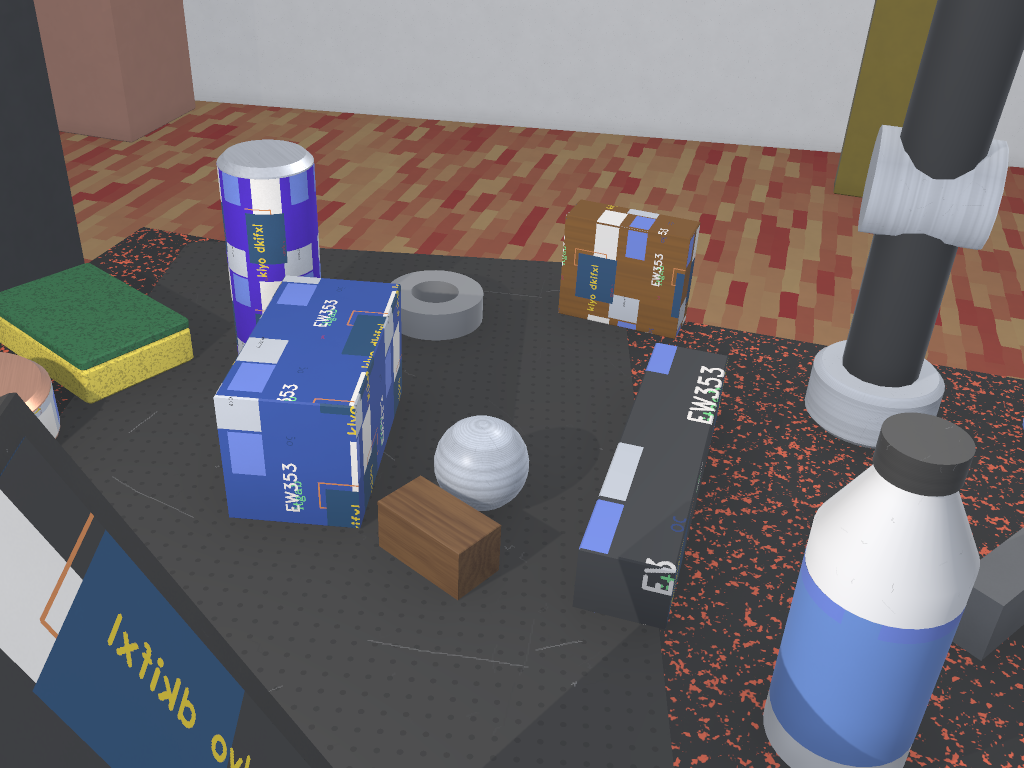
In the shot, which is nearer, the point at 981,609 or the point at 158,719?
the point at 158,719

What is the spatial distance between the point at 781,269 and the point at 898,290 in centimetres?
210.1

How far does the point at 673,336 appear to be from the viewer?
0.688 meters

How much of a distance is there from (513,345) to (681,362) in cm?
12.6

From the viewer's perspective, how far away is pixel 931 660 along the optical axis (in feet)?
1.190

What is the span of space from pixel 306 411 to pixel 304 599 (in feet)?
0.282

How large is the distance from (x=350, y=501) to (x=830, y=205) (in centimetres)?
271.5

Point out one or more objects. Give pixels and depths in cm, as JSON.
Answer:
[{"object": "ball", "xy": [482, 462], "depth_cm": 49.9}]

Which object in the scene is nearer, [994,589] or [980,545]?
[994,589]

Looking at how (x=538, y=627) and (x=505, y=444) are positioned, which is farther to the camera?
(x=505, y=444)

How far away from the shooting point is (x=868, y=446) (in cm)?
59.0

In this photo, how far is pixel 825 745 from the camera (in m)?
0.388

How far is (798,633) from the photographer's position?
0.383 metres

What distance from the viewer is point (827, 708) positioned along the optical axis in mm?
380

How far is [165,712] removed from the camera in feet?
0.869

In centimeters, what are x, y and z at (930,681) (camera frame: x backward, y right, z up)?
(-37.2, 15.1, -10.7)

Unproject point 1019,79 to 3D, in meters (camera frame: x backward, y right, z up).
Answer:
(-3.173, 1.563, 0.938)

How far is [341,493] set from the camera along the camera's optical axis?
501mm
